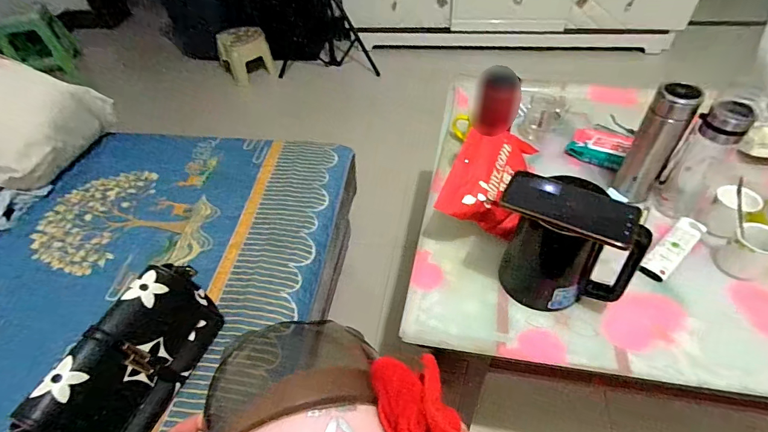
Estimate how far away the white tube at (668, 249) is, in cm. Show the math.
Opposite edges: (697, 221), (648, 277)
Actual size parallel to the image plane: about 12.5 cm
Size in pixels = sqrt((697 - 648)^2 + (277 - 221)^2) = 74 px
Focal length: about 400 px
Distance from the camera = focal length * actual size / size in pixels = 400 * 12.5 / 74 = 67.6 cm
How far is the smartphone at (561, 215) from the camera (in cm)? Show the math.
Opposite edges: (505, 188), (637, 231)
Actual size parallel to the image plane: about 17.9 cm
Size in pixels = sqrt((637 - 505)^2 + (231 - 188)^2) = 139 px
Distance from the camera = focal length * actual size / size in pixels = 400 * 17.9 / 139 = 51.5 cm
